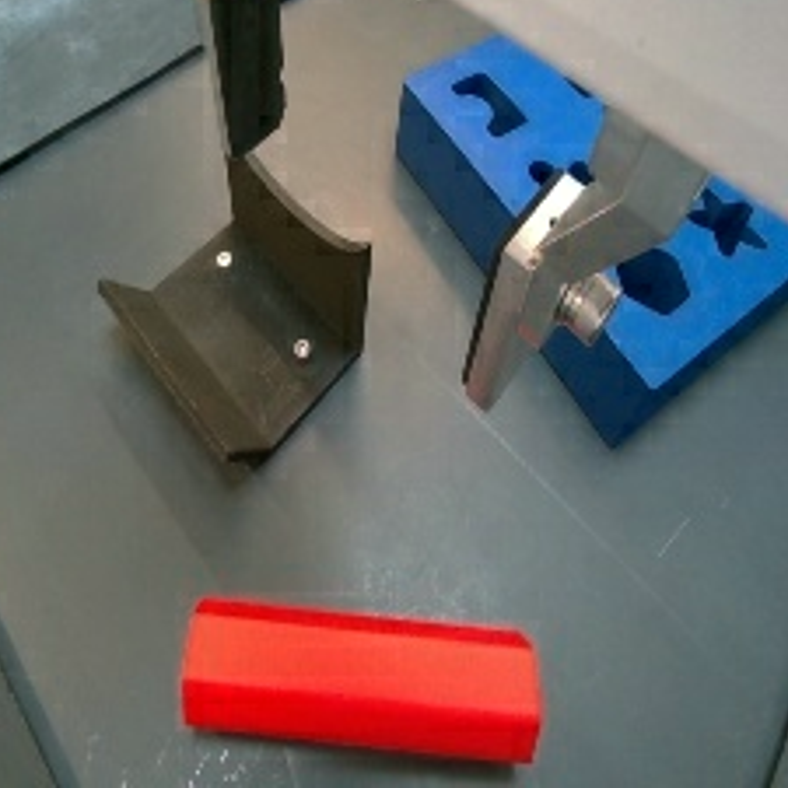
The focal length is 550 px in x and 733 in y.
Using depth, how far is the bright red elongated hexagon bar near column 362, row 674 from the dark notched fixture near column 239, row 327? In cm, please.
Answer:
17.5 cm.
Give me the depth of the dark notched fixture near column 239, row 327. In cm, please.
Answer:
34.4 cm.
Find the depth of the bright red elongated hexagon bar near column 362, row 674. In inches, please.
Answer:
9.0 in.
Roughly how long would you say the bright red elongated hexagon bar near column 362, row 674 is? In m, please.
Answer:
0.152 m.
